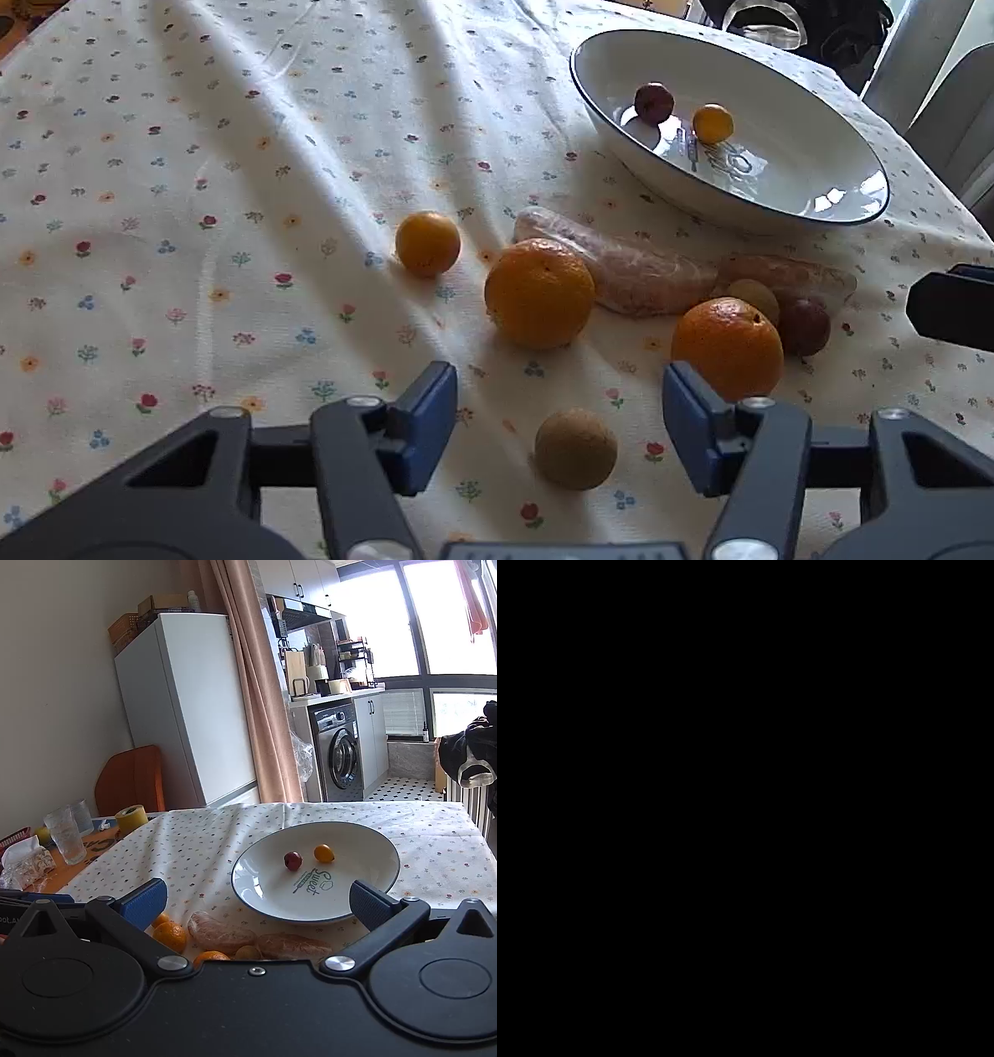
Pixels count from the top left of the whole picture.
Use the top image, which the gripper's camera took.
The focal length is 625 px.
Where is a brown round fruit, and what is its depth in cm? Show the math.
Location: (576, 447)
Edge pixels: (535, 437), (616, 464)
Apparent span = √((616 − 535)² + (464 − 437)²) = 85 px
Actual span ≈ 2.6 cm
Distance = focal length × actual span / apparent span = 625 × 2.6 / 85 = 19.1 cm
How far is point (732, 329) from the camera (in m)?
0.218
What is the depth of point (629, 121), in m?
0.374
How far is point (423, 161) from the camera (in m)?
0.302
